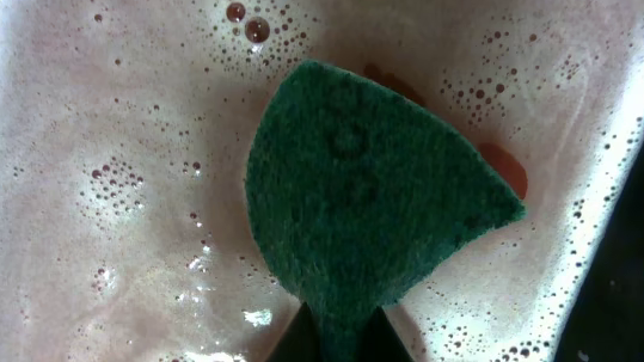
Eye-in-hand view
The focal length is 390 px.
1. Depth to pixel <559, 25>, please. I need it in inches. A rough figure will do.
4 inches
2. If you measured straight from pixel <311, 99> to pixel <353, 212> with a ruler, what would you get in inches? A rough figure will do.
1 inch
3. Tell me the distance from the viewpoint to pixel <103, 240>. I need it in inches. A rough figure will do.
4 inches
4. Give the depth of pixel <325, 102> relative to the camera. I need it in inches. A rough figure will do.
3 inches
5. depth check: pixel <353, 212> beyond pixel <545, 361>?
no
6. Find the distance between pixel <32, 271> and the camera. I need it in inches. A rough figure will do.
4 inches
